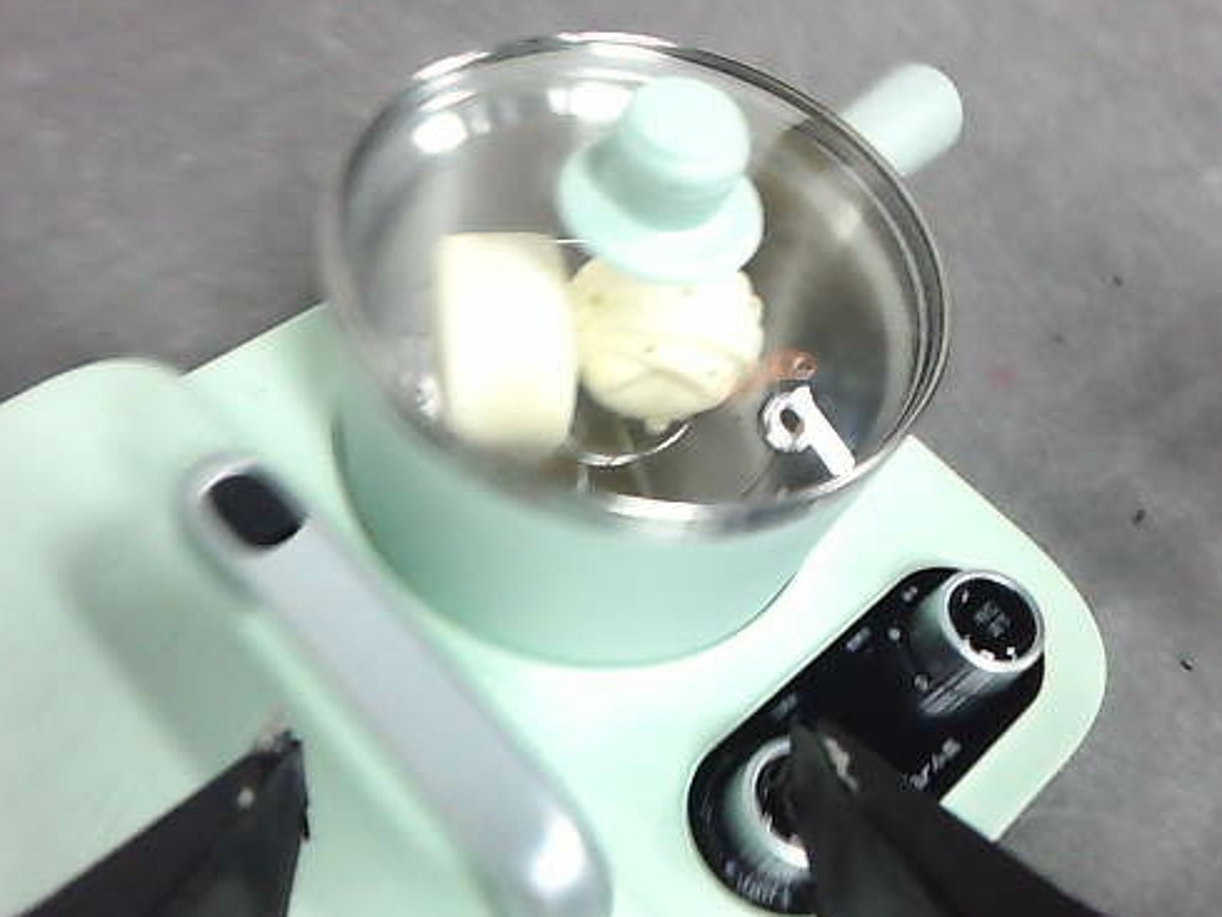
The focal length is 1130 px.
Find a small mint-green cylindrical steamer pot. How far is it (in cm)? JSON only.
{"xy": [633, 543], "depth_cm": 25.9}
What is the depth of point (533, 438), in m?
0.304
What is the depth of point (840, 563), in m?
0.353
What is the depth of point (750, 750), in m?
0.315
